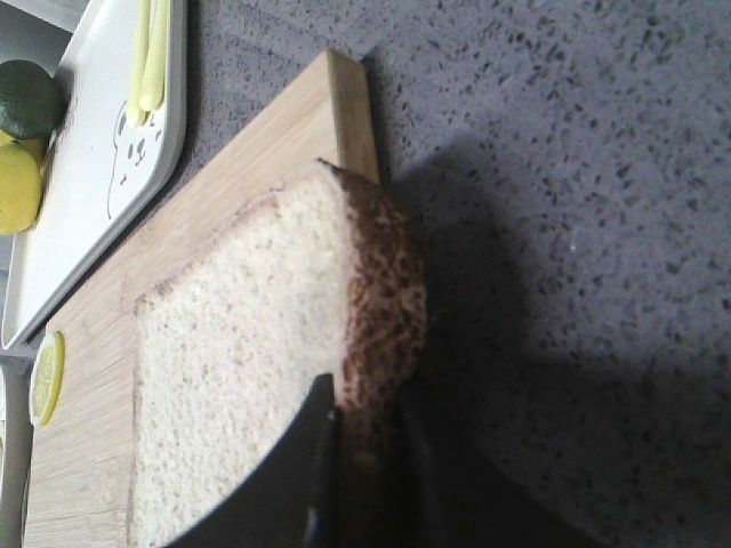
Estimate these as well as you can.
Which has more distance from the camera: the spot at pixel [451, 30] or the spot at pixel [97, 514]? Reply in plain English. Between the spot at pixel [97, 514] and the spot at pixel [451, 30], the more distant from the lens is the spot at pixel [97, 514].
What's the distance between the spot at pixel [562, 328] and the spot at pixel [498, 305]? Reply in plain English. distance from the spot at pixel [562, 328] to the spot at pixel [498, 305] is roughly 0.7 inches
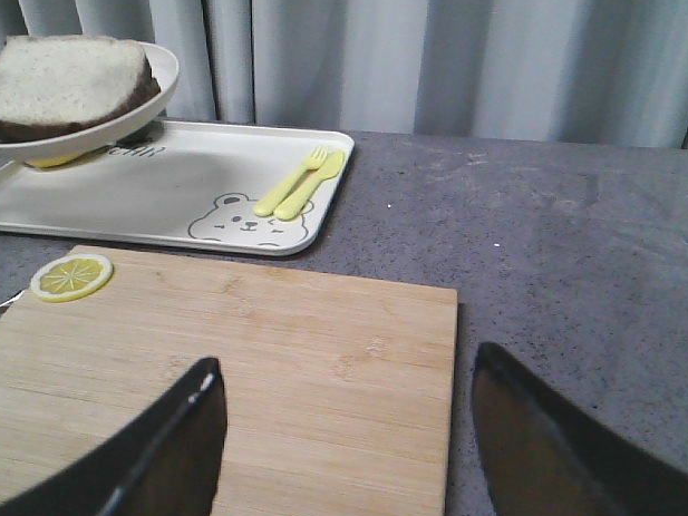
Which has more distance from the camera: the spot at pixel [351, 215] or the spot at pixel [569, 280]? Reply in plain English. Between the spot at pixel [569, 280] and the spot at pixel [351, 215], the more distant from the lens is the spot at pixel [351, 215].
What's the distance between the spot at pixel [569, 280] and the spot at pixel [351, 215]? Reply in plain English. distance from the spot at pixel [569, 280] to the spot at pixel [351, 215] is roughly 8.2 inches
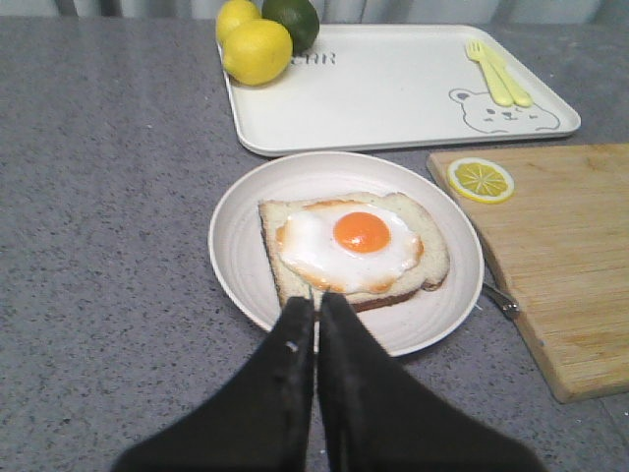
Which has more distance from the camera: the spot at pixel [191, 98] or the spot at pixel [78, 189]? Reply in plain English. Between the spot at pixel [78, 189] and the spot at pixel [191, 98], the more distant from the lens is the spot at pixel [191, 98].
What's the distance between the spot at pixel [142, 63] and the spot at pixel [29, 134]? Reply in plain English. distance from the spot at pixel [142, 63] to the spot at pixel [29, 134] is roughly 6.3 inches
